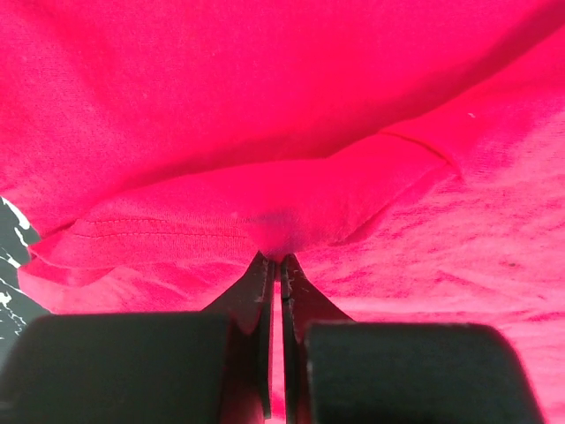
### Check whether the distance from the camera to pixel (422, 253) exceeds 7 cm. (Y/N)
Y

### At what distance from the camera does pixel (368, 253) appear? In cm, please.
About 15 cm.

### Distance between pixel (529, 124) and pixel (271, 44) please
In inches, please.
Somewhere around 3 in.

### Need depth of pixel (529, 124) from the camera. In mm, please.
Depth: 107 mm.

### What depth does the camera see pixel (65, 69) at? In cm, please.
Around 12 cm.

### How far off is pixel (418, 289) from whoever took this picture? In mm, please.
158 mm.

